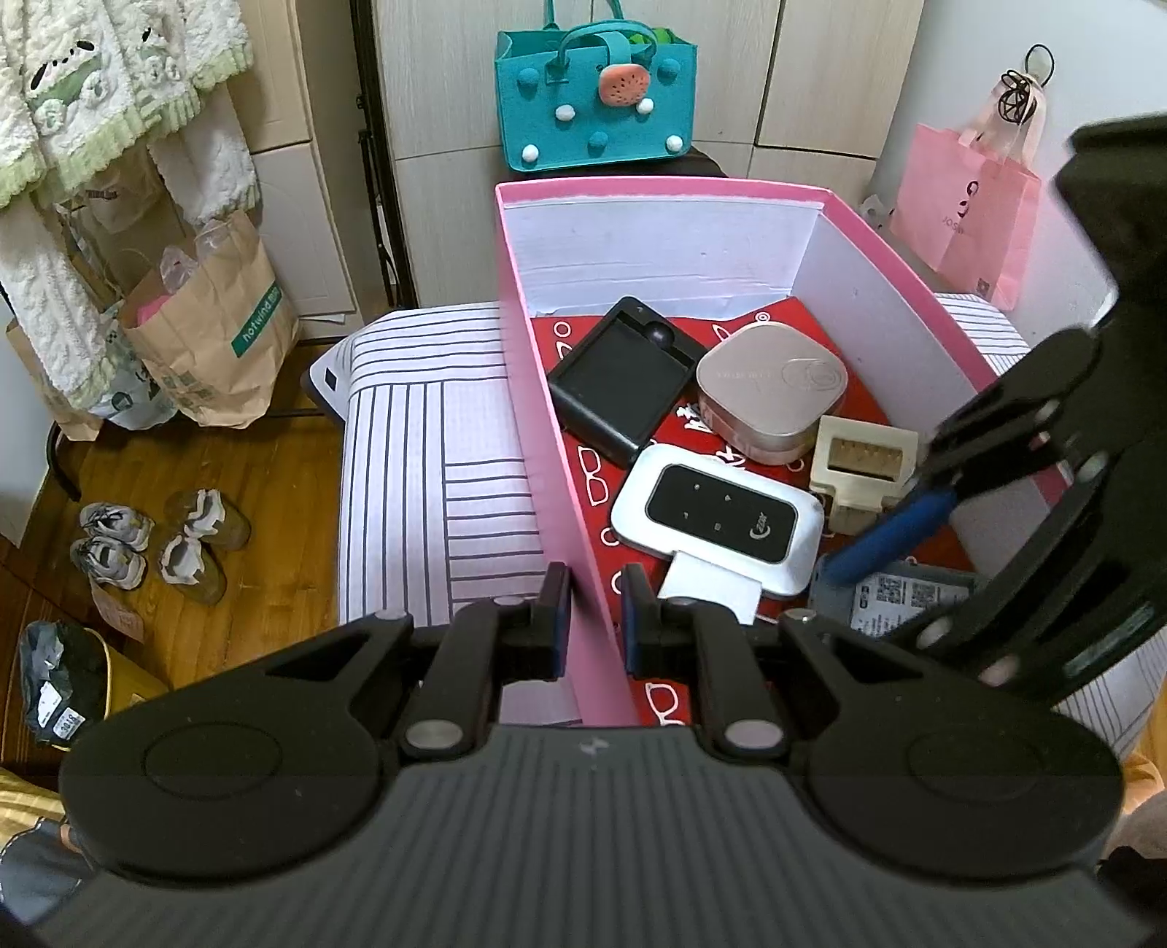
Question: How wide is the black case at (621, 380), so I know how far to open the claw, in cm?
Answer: ~6.3 centimetres

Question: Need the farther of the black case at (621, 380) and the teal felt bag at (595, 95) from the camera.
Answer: the teal felt bag

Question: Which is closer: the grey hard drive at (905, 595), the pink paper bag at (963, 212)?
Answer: the grey hard drive

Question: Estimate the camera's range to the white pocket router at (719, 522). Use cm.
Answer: ~24.6 centimetres

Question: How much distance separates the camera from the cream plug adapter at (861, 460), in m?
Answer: ~0.244 metres

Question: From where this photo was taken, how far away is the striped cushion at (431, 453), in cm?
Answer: ~28.2 centimetres

